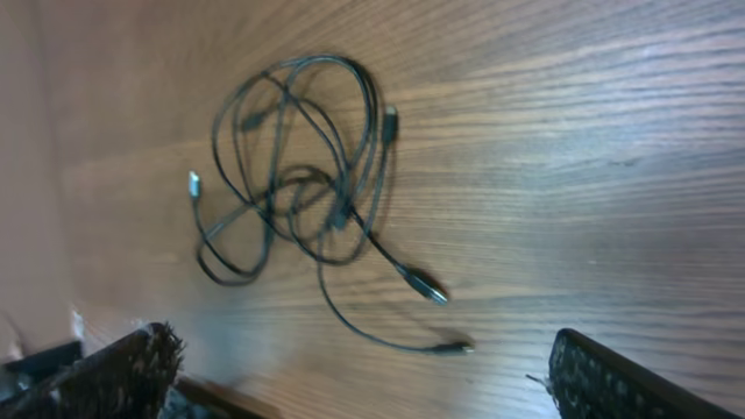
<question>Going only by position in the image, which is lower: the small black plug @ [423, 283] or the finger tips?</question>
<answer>the finger tips</answer>
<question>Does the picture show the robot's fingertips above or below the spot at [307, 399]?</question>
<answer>above</answer>
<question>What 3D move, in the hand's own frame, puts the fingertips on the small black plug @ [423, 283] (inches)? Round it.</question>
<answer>2 to the right, 5 down, 8 forward</answer>
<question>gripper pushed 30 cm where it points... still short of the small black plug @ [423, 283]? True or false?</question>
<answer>false</answer>
